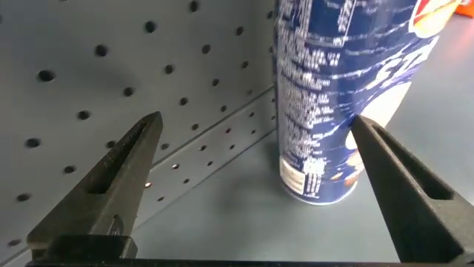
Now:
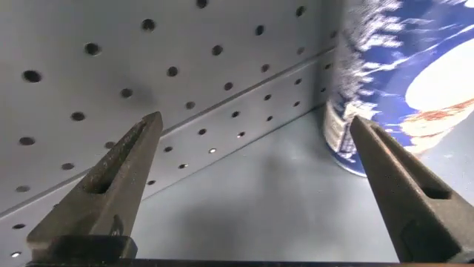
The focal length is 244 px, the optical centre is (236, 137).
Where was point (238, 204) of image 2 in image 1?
[213, 225]
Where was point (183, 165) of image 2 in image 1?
[160, 198]
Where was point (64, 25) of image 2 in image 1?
[65, 101]
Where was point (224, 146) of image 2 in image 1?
[195, 177]
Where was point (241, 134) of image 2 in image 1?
[209, 164]
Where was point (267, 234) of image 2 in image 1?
[241, 246]
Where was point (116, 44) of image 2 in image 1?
[105, 108]
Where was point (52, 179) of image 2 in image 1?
hidden
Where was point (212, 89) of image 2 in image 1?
[182, 131]
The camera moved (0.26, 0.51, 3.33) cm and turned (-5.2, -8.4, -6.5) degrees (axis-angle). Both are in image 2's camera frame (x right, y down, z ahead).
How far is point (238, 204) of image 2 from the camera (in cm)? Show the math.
Match in image 1: (213, 225)
Lens distortion: small
Without the rotation = (213, 225) rotated by (5.2, 8.4, 6.5) degrees = (241, 199)
Shift in y = 199 - 204 = -5 px, too small to triangulate
Estimated depth ≈ 17.4 cm
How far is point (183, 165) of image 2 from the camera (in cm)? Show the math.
Match in image 1: (160, 198)
Lens distortion: small
Without the rotation = (160, 198) rotated by (5.2, 8.4, 6.5) degrees = (194, 167)
Shift in x = 194 - 183 = 11 px
Pixels from centre = 194 - 236 = -42 px
Depth = (focal length * move right - pixels from centre * move ahead) / shift = (244 * 0.26 - (-42) * 3.33) / 11 = (63.44 - (-139.86)) / 11 = 203.3 / 11 = 18.5 cm
